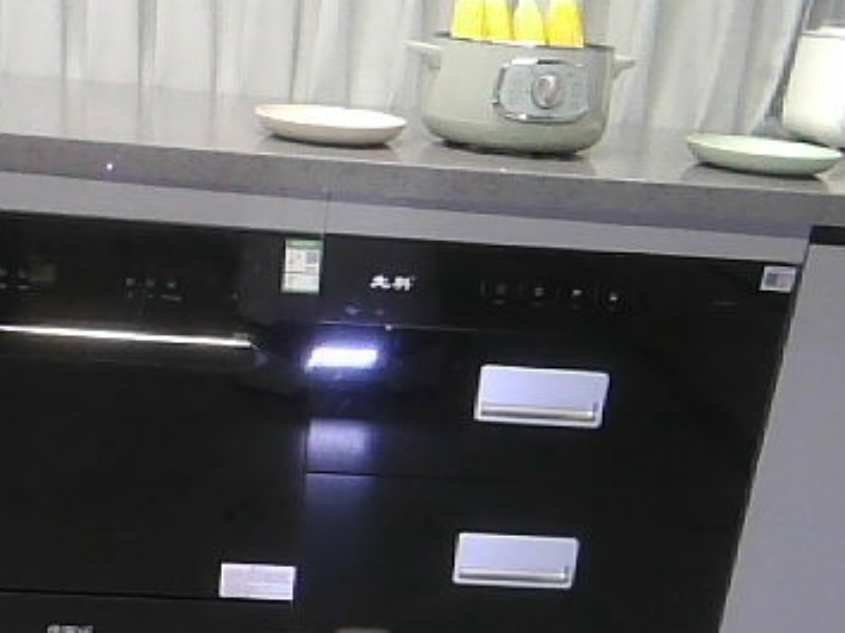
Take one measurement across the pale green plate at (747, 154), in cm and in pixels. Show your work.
Physical size ≈ 17.9 cm
Endpoints: (690, 148), (836, 164)
Size in the image = √((836 - 690)² + (164 - 148)²) = 147 px
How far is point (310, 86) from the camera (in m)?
1.943
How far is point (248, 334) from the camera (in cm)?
144.9
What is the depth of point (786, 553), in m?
1.597
